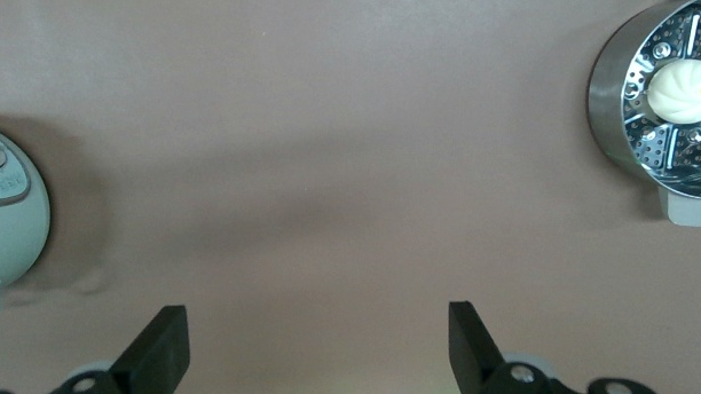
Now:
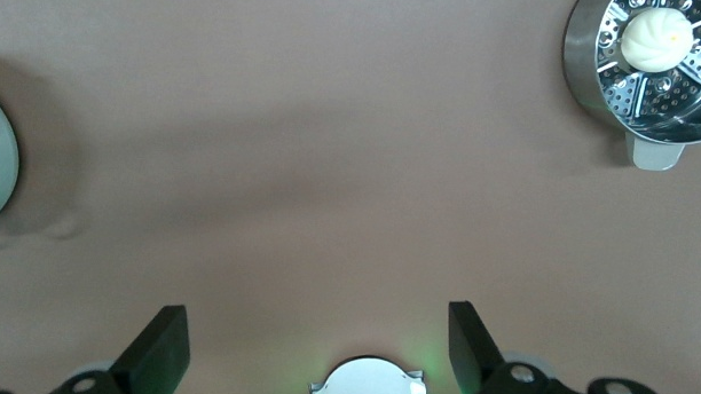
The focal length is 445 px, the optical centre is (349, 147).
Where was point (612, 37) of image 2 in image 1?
[637, 88]
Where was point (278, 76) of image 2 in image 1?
[301, 133]
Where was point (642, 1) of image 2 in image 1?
[666, 53]
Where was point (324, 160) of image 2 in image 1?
[347, 216]
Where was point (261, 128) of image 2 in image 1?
[284, 184]
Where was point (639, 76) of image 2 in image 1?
[669, 127]
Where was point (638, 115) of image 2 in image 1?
[670, 166]
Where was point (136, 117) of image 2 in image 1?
[163, 174]
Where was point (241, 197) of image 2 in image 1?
[263, 253]
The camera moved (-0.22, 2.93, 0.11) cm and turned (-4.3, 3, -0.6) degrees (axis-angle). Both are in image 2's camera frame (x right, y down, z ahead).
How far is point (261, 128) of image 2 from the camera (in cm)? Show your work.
Match in image 1: (284, 184)
Lens distortion: small
Corrected for the turn = (284, 184) rotated by (4.3, -3, 0.6) degrees = (260, 150)
Disparity in y = 150 − 128 = 22 px
Pixels from centre = 150 − 147 = 3 px
Depth = (focal length × move down − pixels from centre × move ahead) ÷ disparity = (445 × 2.93 − 3 × 0.11) ÷ 22 = (1303.85 − 0.33) ÷ 22 = 1303.52 ÷ 22 = 59.3 cm
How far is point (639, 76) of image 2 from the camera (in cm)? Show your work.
Match in image 1: (669, 127)
Lens distortion: small
Corrected for the turn = (669, 127) rotated by (4.3, -3, 0.6) degrees = (637, 98)
Disparity in y = 98 − 76 = 22 px
Pixels from centre = 98 − 147 = -49 px
Depth = (focal length × move down − pixels from centre × move ahead) ÷ disparity = (445 × 2.93 − (-49) × 0.11) ÷ 22 = (1303.85 − (-5.39)) ÷ 22 = 1309.24 ÷ 22 = 59.5 cm
